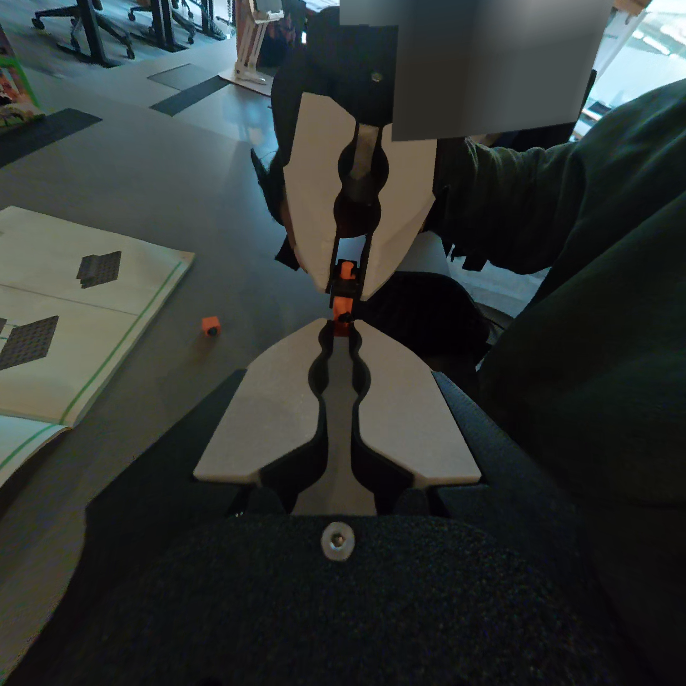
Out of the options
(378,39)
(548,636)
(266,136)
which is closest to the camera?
(548,636)

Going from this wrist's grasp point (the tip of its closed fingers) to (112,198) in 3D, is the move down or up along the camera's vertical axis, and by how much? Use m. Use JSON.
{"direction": "up", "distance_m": 0.162}

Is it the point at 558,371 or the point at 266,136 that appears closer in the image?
the point at 558,371

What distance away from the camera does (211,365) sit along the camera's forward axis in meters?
0.25

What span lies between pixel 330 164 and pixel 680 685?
0.29 meters

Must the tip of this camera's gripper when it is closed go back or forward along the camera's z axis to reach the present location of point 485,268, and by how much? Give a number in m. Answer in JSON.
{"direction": "forward", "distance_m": 1.846}

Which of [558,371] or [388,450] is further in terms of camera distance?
[558,371]

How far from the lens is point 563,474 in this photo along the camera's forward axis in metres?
0.20

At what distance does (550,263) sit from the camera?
13.63 inches

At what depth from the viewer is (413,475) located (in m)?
0.06

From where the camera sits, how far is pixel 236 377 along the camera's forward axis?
91mm

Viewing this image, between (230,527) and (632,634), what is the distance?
0.23 meters

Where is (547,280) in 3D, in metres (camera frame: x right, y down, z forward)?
(0.216, -0.066, 0.305)

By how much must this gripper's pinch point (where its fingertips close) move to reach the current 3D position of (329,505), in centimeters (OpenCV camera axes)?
(-0.9, 12.7, 6.4)

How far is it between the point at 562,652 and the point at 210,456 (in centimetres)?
6.8

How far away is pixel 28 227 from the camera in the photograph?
27.8cm

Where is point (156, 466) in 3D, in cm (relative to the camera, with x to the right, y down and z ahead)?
(-4.2, 2.8, 6.4)

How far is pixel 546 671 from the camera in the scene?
1.46 inches

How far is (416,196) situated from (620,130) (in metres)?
0.30

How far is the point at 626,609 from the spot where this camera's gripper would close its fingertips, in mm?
219

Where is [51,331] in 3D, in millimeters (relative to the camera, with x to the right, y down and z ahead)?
(-226, -9, 223)

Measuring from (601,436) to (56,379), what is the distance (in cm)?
36.9

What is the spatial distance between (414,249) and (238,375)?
0.44 metres

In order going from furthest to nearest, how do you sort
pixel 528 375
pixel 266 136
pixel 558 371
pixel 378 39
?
1. pixel 266 136
2. pixel 528 375
3. pixel 558 371
4. pixel 378 39

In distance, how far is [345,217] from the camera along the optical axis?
192mm

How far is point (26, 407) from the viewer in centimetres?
18.8

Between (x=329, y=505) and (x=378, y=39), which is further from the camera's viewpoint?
(x=329, y=505)
